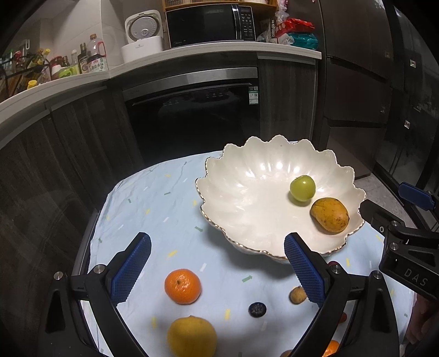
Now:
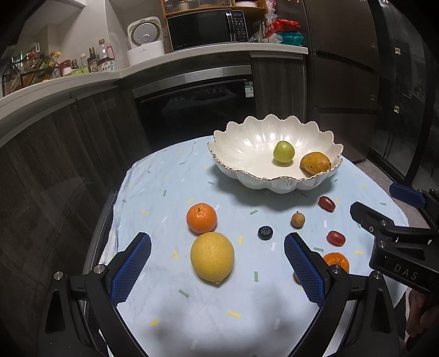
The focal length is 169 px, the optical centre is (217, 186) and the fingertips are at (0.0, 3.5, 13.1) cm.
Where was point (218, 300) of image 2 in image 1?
out of view
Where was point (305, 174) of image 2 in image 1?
[316, 226]
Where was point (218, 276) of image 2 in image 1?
out of view
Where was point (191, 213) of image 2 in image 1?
[169, 283]
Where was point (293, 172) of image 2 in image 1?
[302, 218]
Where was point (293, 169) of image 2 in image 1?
[303, 213]
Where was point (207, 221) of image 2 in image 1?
[188, 295]
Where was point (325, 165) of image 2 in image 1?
[343, 222]
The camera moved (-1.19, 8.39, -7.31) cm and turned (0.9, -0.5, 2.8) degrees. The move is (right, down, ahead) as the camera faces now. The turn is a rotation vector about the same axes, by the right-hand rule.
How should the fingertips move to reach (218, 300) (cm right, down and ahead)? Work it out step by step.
Match in image 1: out of view, so can't triangulate
Depth ≈ 16.9 cm
Right of the camera ≈ 0.1 cm
Down from the camera ≈ 13.6 cm
Offset = (right, down, depth) - fingertips = (0.1, 13.6, 16.9) - (0.0, 3.5, 13.1) = (0.1, 10.1, 3.8) cm
Between the fingers? no
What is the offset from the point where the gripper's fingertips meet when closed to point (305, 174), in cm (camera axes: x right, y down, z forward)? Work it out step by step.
Match in image 1: (316, 226)
Lens distortion: too large to triangulate
Depth ≈ 30.9 cm
Right of the camera ≈ 17.8 cm
Down from the camera ≈ -2.3 cm
Offset = (right, down, depth) - fingertips = (17.8, -2.3, 30.9) - (0.0, 3.5, 13.1) = (17.8, -5.8, 17.8) cm
Between the fingers? no
